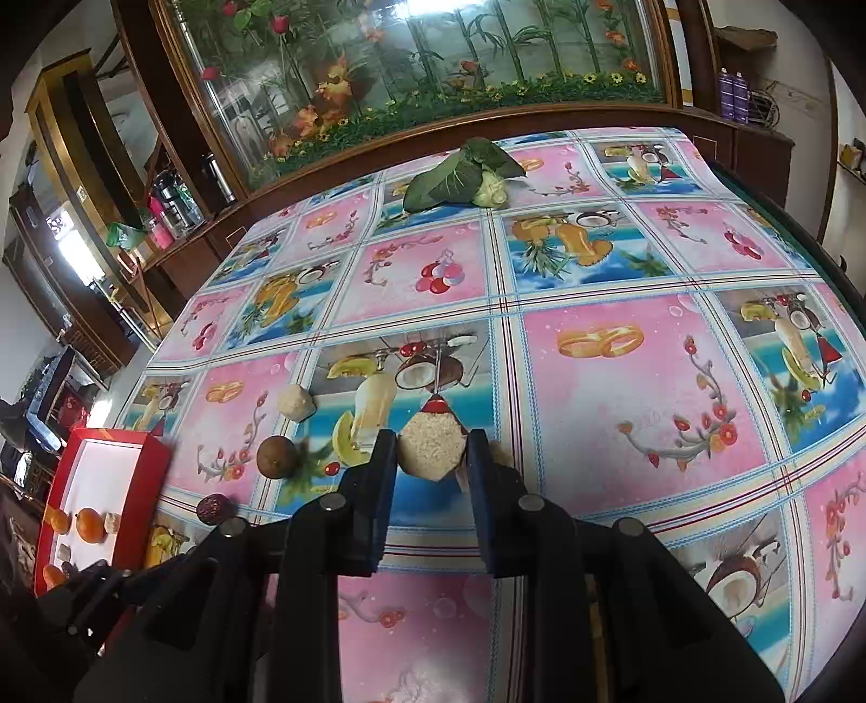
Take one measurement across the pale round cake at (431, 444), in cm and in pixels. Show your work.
True size ≈ 2.5 cm
Endpoints: (431, 480), (432, 413)
Apparent size = √((432 - 431)² + (480 - 413)²) = 67 px
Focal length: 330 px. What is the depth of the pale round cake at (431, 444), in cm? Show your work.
Depth = focal length × true size / apparent size = 330 × 2.5 / 67 = 12.3 cm
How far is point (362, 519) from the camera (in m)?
0.07
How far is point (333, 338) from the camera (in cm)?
24.7
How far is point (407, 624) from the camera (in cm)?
10.7
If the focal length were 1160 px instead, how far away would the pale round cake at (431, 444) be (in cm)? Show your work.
Depth = focal length × true size / apparent size = 1160 × 2.5 / 67 = 43.3 cm
